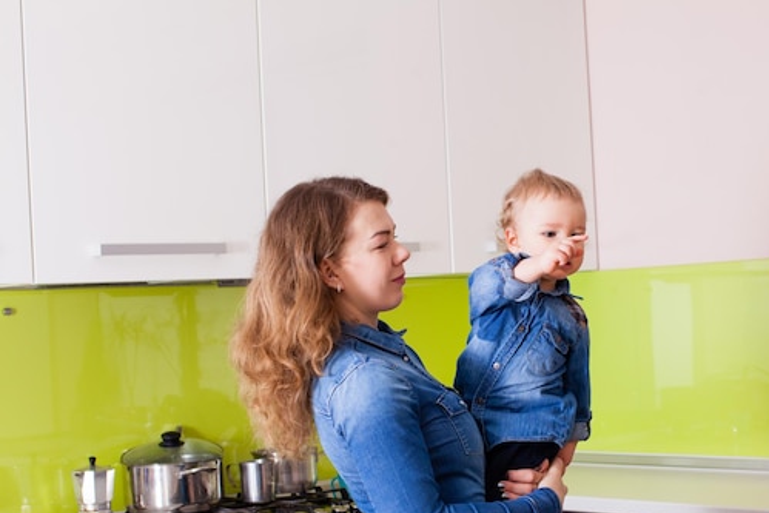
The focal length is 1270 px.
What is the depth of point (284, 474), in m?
3.086
